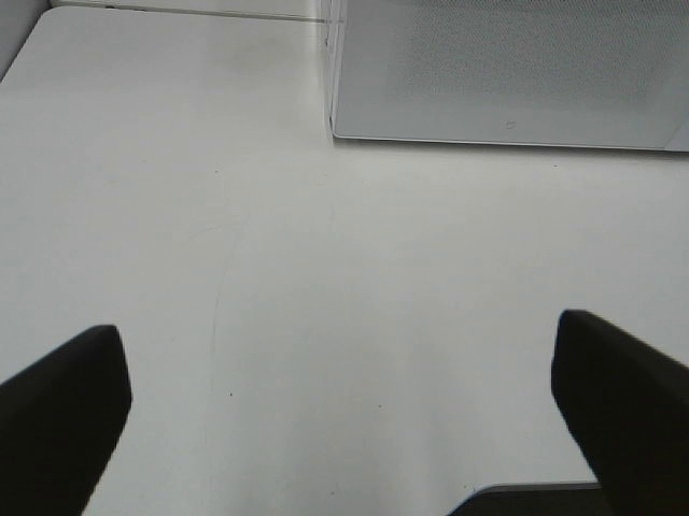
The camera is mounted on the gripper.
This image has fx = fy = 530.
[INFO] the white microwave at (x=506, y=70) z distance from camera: 19.3 inches
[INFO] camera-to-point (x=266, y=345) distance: 15.6 inches
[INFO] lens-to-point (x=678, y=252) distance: 19.2 inches
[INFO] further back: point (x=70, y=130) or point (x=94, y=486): Point (x=70, y=130)
